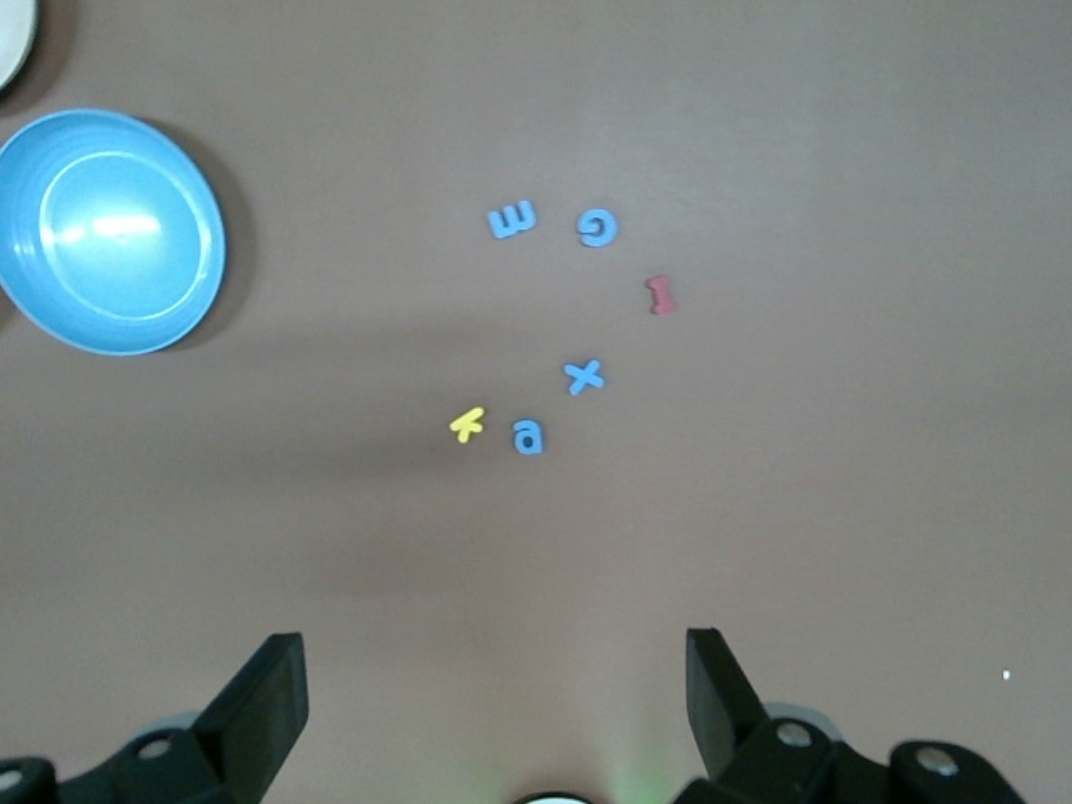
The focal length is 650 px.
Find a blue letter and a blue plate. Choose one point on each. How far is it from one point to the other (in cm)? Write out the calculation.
Blue letter: at (515, 218), depth ≈ 55.6 cm
Blue plate: at (113, 247), depth ≈ 55.7 cm
Difference across the image ≈ 35.0 cm
Depth difference = 55.7 - 55.6 = 0.1 cm
Straight-line distance = √(difference across the image² + depth difference²) = √(35.0² + 0.1²) = 35.0 cm
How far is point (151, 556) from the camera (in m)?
0.632
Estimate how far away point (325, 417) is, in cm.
59.9
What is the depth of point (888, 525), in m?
0.627
